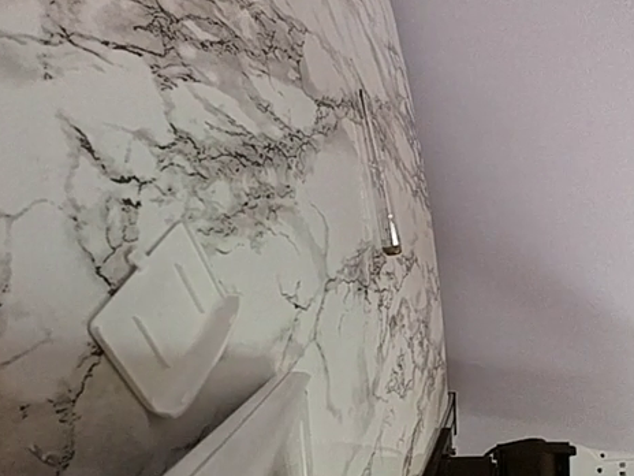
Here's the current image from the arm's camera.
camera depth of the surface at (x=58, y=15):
10 cm
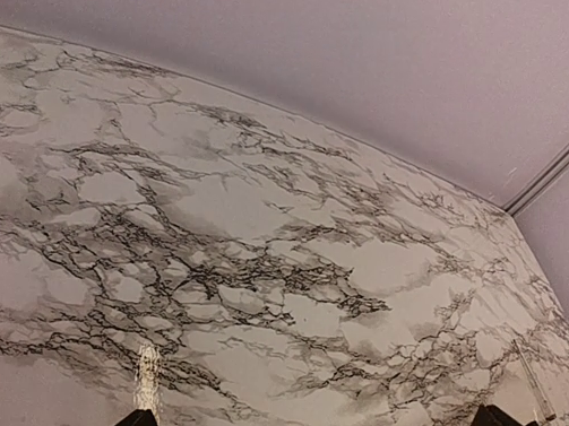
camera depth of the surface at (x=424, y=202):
59 cm
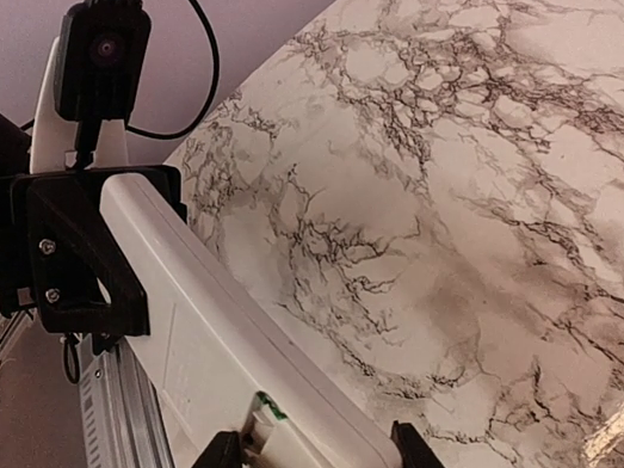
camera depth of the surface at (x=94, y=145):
17 cm
